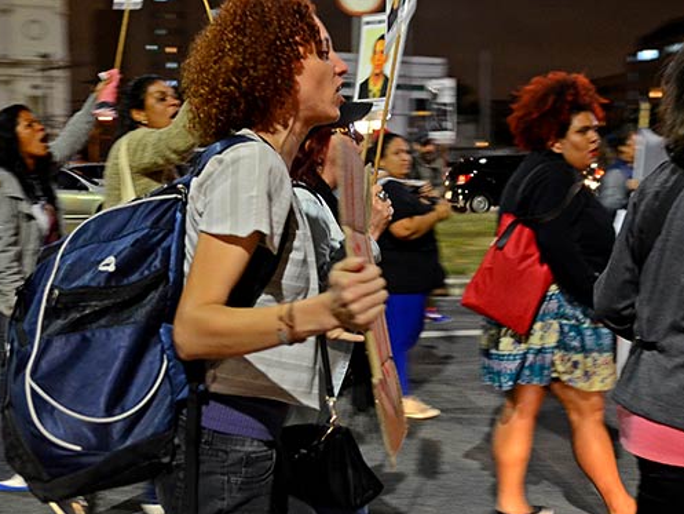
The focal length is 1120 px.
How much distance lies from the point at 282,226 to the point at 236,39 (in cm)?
47

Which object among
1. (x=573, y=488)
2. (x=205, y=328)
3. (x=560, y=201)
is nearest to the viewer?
(x=205, y=328)

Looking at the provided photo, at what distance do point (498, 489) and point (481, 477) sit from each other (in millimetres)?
758

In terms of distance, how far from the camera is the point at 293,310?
2115mm

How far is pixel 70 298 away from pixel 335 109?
708mm

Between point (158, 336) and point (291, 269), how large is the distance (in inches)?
11.8

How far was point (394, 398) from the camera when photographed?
8.70 feet

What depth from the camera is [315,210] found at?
251 centimetres

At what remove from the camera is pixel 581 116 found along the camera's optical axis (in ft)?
15.2

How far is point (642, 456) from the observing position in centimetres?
247

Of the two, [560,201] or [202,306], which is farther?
[560,201]

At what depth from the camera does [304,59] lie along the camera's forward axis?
2412 millimetres

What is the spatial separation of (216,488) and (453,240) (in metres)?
17.7

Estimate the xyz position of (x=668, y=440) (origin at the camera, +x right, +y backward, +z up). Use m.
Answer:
(0.72, -2.43, -0.40)

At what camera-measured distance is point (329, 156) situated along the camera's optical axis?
294 cm

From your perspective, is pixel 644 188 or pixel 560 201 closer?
pixel 644 188

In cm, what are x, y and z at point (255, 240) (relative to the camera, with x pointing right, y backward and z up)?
(-16, -214, 3)

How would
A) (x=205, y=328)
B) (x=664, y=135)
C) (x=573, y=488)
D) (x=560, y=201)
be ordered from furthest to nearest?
(x=573, y=488) > (x=560, y=201) > (x=664, y=135) > (x=205, y=328)

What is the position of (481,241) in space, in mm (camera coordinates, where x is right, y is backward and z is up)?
(2440, -19560, 265)

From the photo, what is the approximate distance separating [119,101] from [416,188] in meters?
2.00

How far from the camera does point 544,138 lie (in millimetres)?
4682

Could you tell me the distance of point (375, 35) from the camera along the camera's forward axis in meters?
10.3
